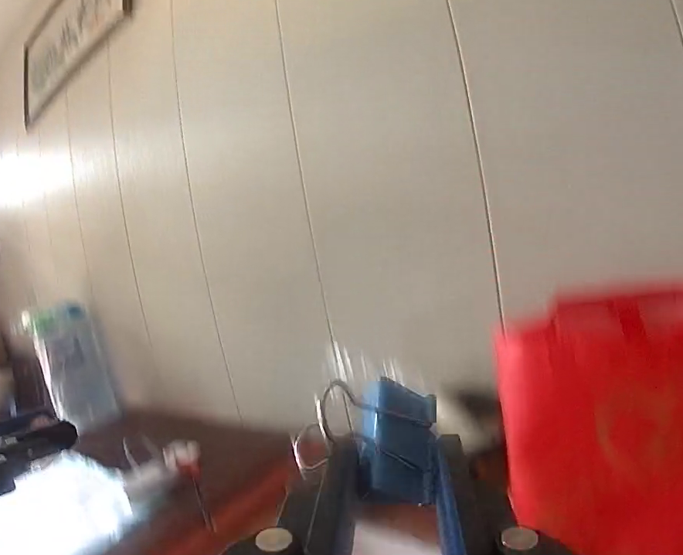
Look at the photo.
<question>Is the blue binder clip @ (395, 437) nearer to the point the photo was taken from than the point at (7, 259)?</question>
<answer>Yes.</answer>
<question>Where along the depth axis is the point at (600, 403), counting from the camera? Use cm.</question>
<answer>30.6 centimeters.</answer>
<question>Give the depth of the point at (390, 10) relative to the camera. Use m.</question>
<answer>0.820 meters.</answer>
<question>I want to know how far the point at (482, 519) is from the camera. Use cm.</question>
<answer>8.4 centimeters.</answer>
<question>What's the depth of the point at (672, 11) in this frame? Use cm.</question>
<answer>53.8 centimeters.</answer>
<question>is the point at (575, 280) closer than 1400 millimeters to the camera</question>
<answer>Yes.</answer>
